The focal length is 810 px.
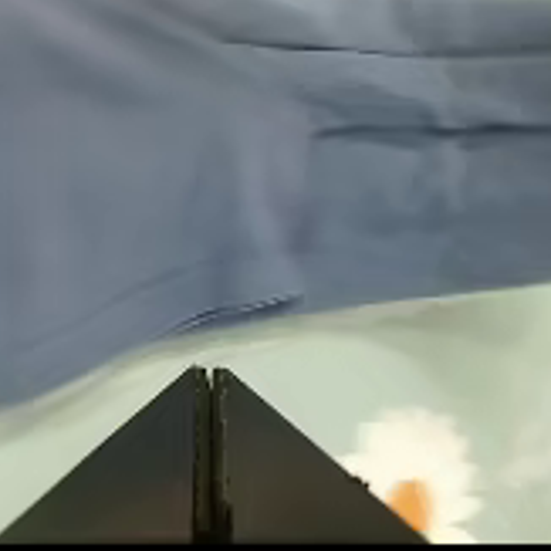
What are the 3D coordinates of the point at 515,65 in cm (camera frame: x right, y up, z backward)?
(14.6, 12.8, -50.6)

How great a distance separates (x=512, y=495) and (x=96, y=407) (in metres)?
0.29

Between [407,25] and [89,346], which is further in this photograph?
[407,25]

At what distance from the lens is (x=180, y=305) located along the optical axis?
1.205 feet

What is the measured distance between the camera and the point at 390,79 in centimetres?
46.2

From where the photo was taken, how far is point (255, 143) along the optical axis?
1.321 feet

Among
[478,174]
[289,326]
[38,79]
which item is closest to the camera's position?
[38,79]

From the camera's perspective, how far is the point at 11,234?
319 mm

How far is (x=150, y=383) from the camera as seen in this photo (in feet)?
1.16

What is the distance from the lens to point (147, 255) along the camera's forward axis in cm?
35.8

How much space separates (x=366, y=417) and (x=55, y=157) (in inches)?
8.42

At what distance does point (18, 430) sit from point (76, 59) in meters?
0.16

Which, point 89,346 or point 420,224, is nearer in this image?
point 89,346

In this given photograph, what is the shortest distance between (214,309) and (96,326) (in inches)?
2.43

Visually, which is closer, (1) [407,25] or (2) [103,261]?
(2) [103,261]

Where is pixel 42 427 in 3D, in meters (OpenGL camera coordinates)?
(-0.093, -0.061, -0.320)

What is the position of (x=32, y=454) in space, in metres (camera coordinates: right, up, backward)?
(-0.096, -0.071, -0.316)

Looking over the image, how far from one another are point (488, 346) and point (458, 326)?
0.03 meters

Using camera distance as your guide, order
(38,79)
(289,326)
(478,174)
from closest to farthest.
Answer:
(38,79)
(289,326)
(478,174)

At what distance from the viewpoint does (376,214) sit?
45.3 cm

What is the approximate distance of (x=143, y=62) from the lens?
365 mm

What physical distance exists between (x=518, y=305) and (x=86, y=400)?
0.31 metres

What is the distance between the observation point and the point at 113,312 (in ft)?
1.13
